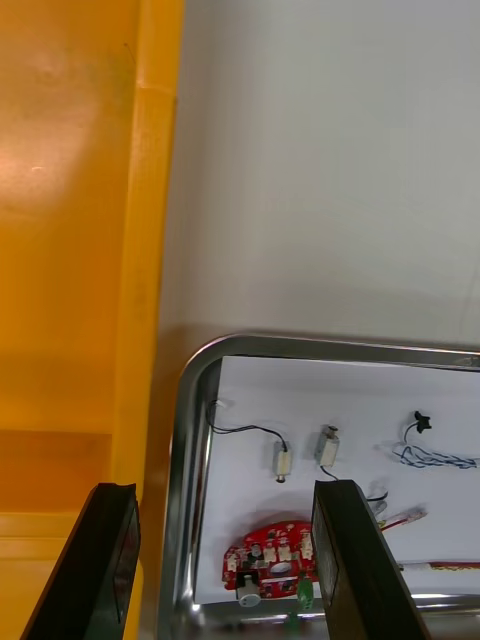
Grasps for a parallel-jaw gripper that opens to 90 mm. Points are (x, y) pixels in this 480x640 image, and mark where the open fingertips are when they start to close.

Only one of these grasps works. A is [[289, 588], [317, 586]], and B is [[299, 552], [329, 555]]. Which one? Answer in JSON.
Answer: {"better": "A", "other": "misses"}

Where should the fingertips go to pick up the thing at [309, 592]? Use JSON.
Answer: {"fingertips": [[283, 586], [321, 589]]}

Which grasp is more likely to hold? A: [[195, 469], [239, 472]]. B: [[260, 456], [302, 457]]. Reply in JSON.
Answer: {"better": "B", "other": "misses"}

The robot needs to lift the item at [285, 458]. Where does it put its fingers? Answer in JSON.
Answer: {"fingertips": [[259, 456], [302, 454]]}

